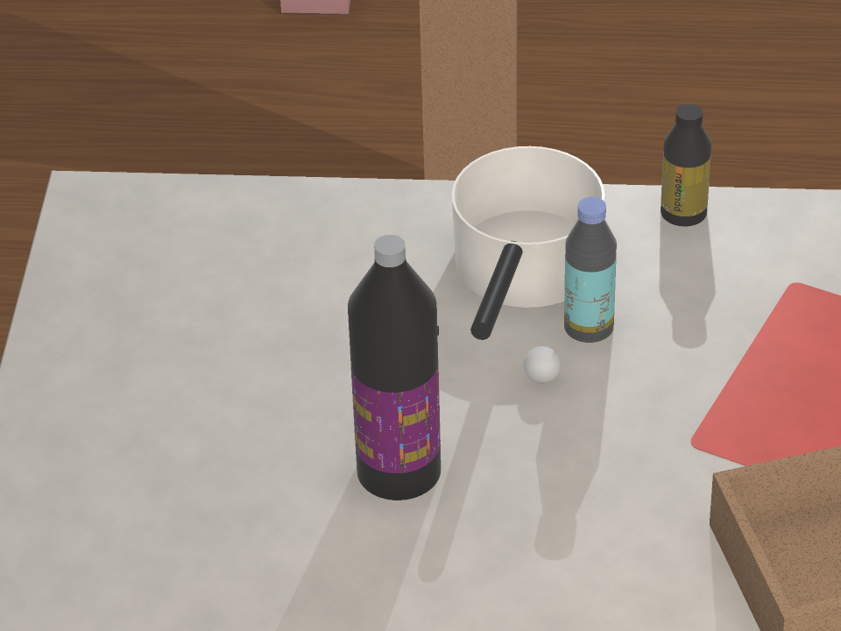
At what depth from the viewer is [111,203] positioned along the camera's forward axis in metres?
3.126

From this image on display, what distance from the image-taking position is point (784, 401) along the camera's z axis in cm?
285.6

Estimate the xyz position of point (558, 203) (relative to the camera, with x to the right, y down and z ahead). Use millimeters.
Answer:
(158, -128, 3075)

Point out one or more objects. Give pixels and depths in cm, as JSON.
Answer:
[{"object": "bottle", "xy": [395, 377], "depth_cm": 264.5}]

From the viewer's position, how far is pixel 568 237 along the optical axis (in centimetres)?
287.1

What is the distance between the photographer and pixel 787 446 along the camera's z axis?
280.7cm

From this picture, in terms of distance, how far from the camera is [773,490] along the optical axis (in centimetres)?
270.1

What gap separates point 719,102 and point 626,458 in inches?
69.64

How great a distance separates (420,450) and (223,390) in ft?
0.903

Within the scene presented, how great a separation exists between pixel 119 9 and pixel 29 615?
2.215m

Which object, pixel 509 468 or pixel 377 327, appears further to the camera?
pixel 509 468

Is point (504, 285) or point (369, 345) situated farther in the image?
point (504, 285)

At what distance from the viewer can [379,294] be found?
259.9 cm

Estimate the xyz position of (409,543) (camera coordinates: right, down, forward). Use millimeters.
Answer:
(-11, 232, 2719)

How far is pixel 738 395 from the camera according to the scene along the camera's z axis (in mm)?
2865

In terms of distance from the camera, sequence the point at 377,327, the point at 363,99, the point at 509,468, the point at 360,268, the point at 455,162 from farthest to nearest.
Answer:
the point at 363,99 > the point at 455,162 > the point at 360,268 > the point at 509,468 > the point at 377,327

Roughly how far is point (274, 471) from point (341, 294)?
282mm

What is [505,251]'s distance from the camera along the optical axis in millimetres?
2900
